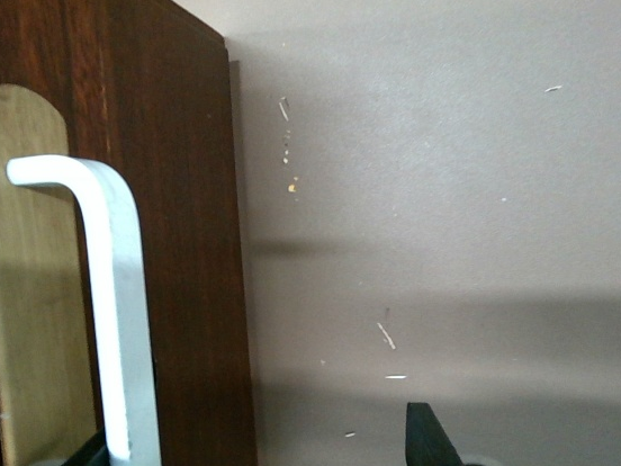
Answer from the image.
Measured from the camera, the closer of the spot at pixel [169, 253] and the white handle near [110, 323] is the white handle near [110, 323].
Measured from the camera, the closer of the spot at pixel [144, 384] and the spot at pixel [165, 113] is the spot at pixel [144, 384].
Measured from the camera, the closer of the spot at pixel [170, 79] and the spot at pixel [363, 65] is the spot at pixel [170, 79].
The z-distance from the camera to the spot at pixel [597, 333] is 8.2 inches.
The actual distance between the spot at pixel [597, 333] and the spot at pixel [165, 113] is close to 9.0 inches.
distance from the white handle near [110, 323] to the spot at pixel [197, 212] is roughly 4.4 inches
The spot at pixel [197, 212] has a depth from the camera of 8.6 inches.
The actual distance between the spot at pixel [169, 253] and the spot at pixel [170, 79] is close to 3.2 inches.
